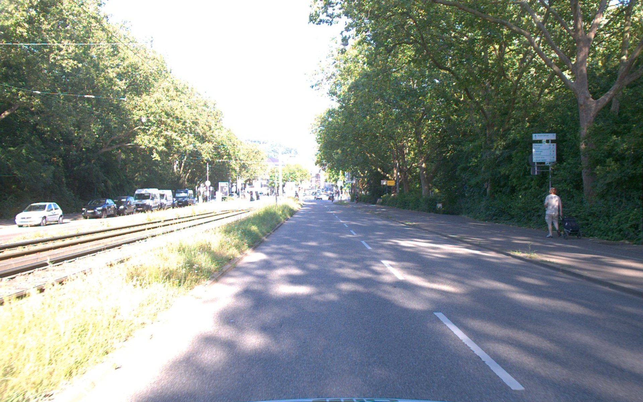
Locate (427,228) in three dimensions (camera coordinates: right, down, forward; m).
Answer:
(4.79, 1.37, 25.57)

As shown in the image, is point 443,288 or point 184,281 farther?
point 443,288

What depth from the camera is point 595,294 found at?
864cm

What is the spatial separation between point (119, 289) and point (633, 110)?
19.0 metres

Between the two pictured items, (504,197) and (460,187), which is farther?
(460,187)

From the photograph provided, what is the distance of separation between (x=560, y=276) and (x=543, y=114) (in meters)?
14.8

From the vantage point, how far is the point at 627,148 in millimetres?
16566

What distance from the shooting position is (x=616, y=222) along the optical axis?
56.9ft

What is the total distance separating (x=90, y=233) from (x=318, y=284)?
15235mm

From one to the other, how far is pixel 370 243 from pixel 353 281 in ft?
25.5

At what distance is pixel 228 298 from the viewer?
8.12 m

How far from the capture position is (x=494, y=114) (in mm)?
30947

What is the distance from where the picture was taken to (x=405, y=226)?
2765 cm

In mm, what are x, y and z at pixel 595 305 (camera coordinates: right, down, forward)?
(3870, 1480, 7775)

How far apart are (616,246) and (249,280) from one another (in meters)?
10.3

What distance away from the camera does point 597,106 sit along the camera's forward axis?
20.1m

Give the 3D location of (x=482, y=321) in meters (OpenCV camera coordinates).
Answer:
(1.92, 1.45, 6.67)

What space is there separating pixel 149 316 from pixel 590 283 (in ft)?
25.4

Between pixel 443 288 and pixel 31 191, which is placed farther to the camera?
pixel 31 191

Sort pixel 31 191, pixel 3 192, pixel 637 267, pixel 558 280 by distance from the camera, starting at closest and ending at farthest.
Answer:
pixel 558 280 → pixel 637 267 → pixel 3 192 → pixel 31 191

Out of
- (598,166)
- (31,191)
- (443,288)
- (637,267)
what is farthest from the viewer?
(31,191)

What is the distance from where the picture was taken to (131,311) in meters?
6.14

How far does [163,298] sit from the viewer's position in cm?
709
